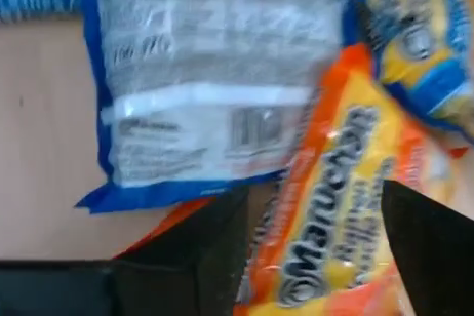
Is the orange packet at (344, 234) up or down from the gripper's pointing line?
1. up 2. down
2
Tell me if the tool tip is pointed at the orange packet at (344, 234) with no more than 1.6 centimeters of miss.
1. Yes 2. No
2
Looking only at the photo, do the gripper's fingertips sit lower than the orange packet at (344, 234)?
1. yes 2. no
2
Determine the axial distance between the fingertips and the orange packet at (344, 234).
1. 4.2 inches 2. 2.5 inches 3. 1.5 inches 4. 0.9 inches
4
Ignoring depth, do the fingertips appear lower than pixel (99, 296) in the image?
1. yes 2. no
2
